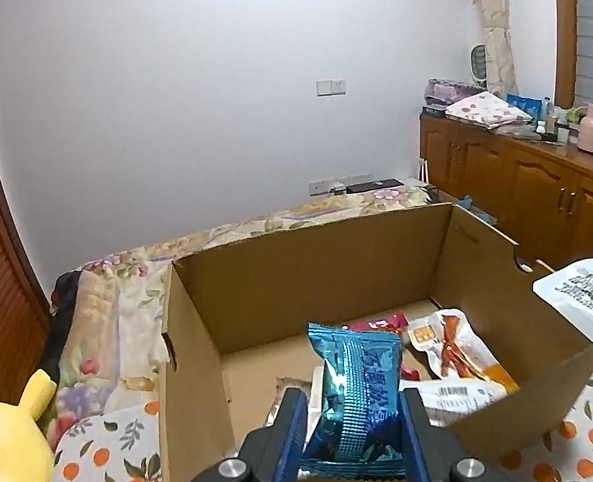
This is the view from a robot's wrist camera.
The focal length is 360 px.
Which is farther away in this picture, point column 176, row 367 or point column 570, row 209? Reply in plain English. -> Point column 570, row 209, it's more distant.
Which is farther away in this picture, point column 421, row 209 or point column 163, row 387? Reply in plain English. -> Point column 421, row 209, it's more distant.
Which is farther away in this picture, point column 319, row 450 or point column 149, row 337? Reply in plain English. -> Point column 149, row 337, it's more distant.
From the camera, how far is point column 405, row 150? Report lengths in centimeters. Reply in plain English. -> 224.0 cm or so.
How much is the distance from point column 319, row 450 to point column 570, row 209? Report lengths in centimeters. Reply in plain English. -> Estimated: 156.7 cm.
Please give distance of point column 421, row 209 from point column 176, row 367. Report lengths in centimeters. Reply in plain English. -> approx 28.4 cm
